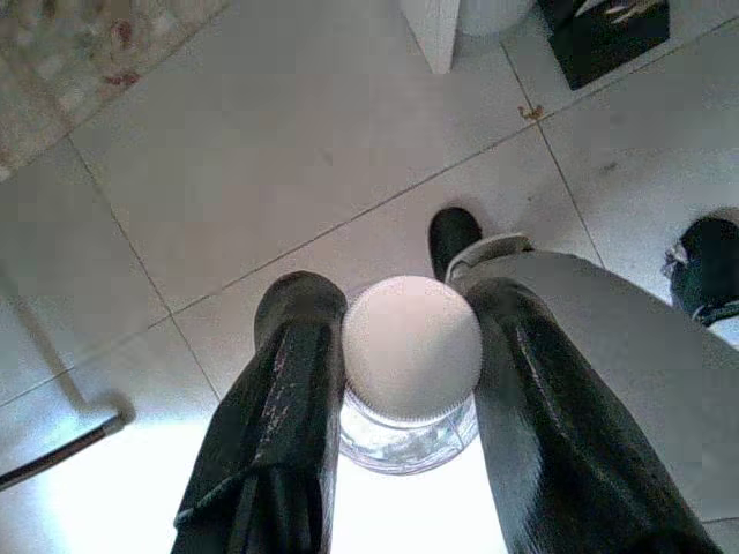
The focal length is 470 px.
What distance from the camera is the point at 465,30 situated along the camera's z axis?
0.471m

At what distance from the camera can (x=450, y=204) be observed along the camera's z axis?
61.8cm

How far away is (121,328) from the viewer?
0.758m

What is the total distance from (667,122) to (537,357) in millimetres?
621

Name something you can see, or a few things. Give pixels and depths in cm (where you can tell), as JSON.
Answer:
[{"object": "white cap", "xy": [412, 345], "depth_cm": 8.6}, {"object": "tiled floor", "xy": [254, 174]}]

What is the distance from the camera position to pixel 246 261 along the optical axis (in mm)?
689

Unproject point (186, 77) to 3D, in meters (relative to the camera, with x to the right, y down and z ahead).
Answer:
(-0.263, -0.278, 0.658)

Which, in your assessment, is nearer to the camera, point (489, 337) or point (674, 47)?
point (489, 337)

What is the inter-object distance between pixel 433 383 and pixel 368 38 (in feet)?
1.976

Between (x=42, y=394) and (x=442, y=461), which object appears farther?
(x=42, y=394)

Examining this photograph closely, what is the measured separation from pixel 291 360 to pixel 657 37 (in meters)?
0.629

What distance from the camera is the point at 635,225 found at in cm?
58.8

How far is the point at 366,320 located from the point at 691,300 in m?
0.633

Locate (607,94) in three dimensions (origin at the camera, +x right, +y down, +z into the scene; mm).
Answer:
(281, -218, 562)

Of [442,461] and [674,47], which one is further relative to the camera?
[674,47]

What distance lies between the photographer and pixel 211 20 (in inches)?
25.09

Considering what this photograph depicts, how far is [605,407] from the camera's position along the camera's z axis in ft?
0.207

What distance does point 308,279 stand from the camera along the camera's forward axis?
0.097 metres
